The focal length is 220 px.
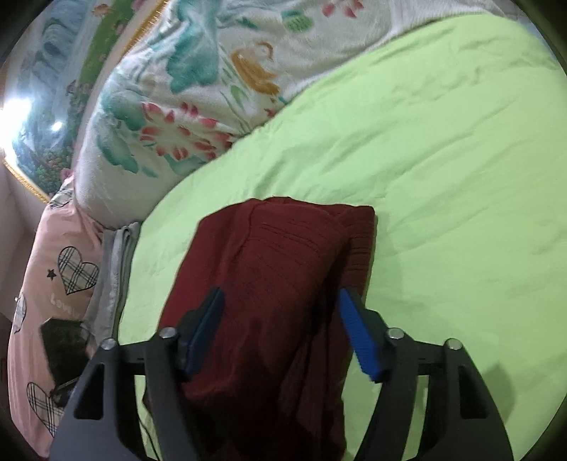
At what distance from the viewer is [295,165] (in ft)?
0.858

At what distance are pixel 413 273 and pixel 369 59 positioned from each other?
0.339 m

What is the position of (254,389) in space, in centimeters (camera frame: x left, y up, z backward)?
(1.7, -10.0, -11.5)

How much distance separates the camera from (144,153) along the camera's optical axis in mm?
442

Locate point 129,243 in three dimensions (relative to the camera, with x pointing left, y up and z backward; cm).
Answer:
(50.6, -2.6, -60.3)

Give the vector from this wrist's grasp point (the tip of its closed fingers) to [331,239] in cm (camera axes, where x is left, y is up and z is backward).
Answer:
(-3.3, 3.3, -1.7)

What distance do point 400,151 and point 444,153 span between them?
0.140 ft

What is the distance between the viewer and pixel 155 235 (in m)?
0.516

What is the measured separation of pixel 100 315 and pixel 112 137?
57.5cm

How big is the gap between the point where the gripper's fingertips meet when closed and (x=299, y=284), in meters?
0.016

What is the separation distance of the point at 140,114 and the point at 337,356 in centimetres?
54.6

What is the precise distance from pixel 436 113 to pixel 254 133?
32.6 cm

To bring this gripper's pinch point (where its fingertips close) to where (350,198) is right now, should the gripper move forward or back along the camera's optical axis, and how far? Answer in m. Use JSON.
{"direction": "forward", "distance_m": 0.058}

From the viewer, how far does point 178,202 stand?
49.3cm

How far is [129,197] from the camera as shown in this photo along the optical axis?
56.1cm

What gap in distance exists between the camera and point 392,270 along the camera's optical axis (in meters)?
0.133

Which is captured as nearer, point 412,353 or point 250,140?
point 412,353

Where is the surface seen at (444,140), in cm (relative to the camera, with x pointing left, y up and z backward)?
(-14.2, 8.2, -13.7)

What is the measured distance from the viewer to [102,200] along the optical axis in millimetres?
570

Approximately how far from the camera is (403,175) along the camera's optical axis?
15.7 centimetres

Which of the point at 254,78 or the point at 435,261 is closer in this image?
the point at 435,261

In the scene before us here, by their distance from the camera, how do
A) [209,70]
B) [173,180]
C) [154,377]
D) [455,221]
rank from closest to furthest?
[154,377] < [455,221] < [209,70] < [173,180]

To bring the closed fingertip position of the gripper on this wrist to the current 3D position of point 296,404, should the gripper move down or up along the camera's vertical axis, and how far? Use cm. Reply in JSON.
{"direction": "down", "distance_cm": 7.2}

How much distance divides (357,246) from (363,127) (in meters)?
0.146

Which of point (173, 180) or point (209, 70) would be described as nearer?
point (209, 70)

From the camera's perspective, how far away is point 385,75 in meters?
0.213

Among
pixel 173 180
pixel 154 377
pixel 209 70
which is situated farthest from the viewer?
pixel 173 180
